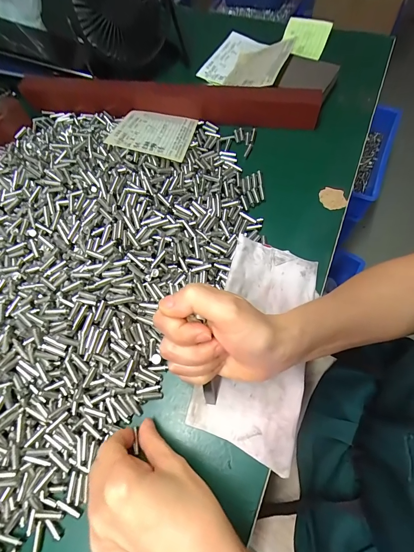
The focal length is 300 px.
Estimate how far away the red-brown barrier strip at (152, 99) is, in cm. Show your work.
Edge pixels: (21, 93), (321, 110)
Real span: about 38.9 cm
Apparent span = sqrt((321 - 21)^2 + (110 - 93)^2) = 300 px
Depth = focal length * real span / apparent span = 300 * 38.9 / 300 = 38.9 cm
